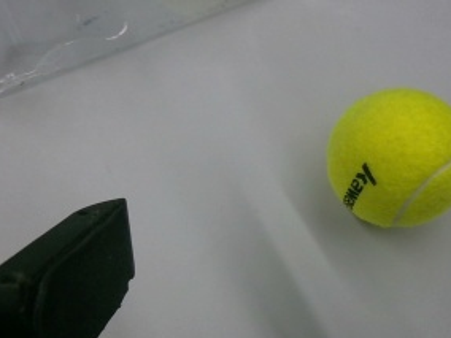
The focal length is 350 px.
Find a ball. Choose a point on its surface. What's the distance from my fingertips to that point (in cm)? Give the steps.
Where the fingertips would meet: at (296, 210), depth ≈ 11.2 cm
Ball: at (400, 156), depth ≈ 13.5 cm
Forward = object depth - fingertip depth = 13.5 - 11.2 = 2.3 cm
Right of the fingertips ≈ 4.3 cm
Down from the fingertips ≈ -2.0 cm
Total distance = √(forward² + right² + down²) = √(2.3² + 4.3² + (-2.0)²) = 5.3 cm
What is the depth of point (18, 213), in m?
0.19
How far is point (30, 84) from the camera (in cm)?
22.2
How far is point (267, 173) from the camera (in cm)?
19.9
